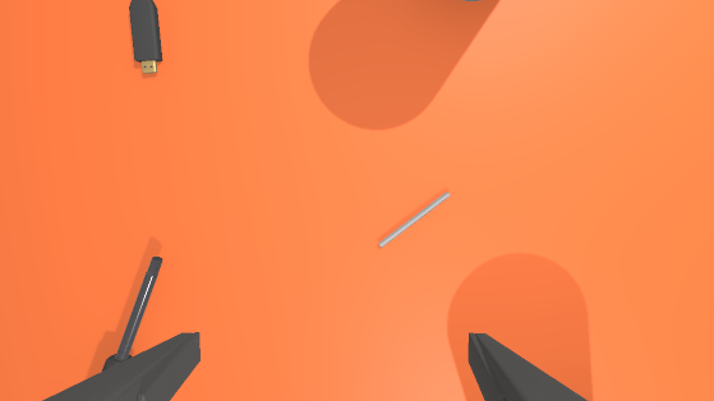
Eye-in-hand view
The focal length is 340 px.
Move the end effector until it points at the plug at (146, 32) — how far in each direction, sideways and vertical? 12.1 centimeters left and 12.1 centimeters up to line up with the plug at (146, 32).
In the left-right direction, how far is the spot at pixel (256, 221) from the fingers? Estimate: 6.2 centimeters left.
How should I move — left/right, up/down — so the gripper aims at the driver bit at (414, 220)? That's 3.7 centimeters right and 0.8 centimeters up.
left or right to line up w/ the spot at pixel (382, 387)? Going by the photo, right.
